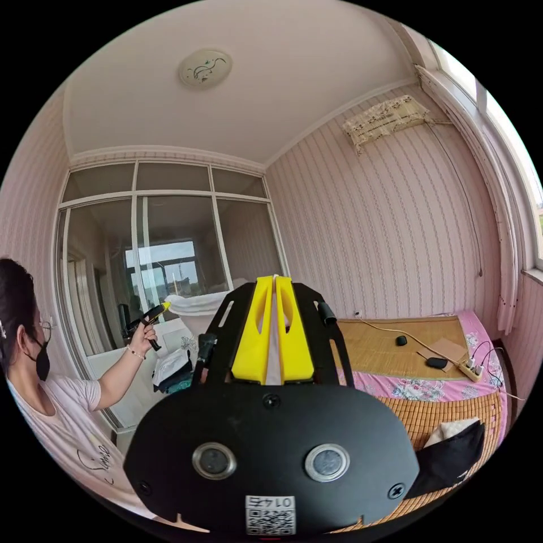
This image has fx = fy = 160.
farther one between the surface at (283, 230) and the surface at (357, 288) = The surface at (283, 230).
depth gap the surface at (293, 261) vs the surface at (388, 255) = 0.91 metres.
which nearer the surface at (353, 360) vs the surface at (220, 186) = The surface at (353, 360).
distance camera to the surface at (379, 325) = 1.36 metres.
3D dist the surface at (283, 230) to the surface at (293, 261) = 0.48 metres.
measured distance the surface at (353, 360) to the surface at (379, 325) = 0.59 metres.
